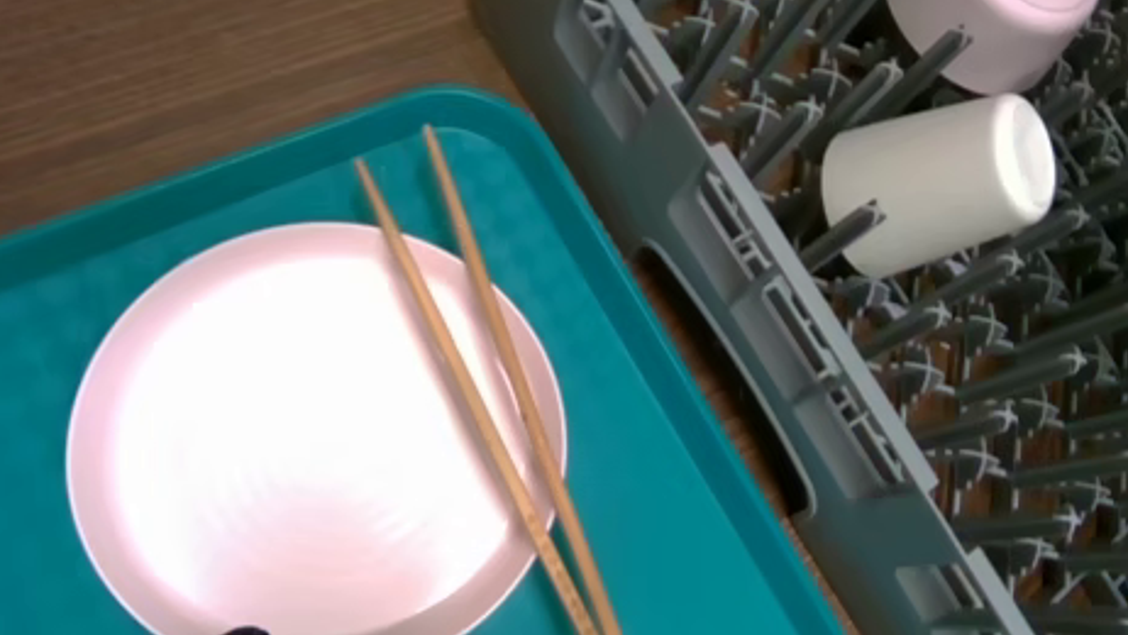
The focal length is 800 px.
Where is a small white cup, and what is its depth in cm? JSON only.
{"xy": [958, 167], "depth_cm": 33.6}
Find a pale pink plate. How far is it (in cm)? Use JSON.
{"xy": [289, 509], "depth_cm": 32.0}
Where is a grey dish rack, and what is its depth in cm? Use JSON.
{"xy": [1104, 416], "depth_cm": 43.1}
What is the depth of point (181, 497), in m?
0.307
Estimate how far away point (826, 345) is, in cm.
31.0
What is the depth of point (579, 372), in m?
0.377
